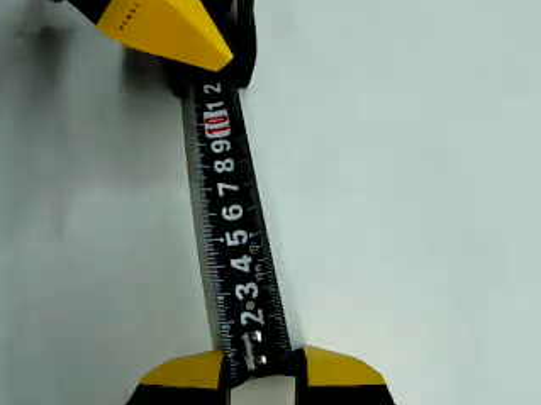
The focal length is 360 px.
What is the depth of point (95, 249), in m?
0.140
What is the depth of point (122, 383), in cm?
11.9
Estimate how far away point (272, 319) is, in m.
0.112
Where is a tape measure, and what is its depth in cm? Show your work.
Position in the image: (233, 239)
Opposite edges: (199, 236), (263, 222)
Size in pixels = √((263 − 199)² + (236 − 222)²) = 66 px
Real size ≈ 2.3 cm
Depth = focal length × real size ÷ size in pixels = 360 × 2.3 ÷ 66 = 12.5 cm
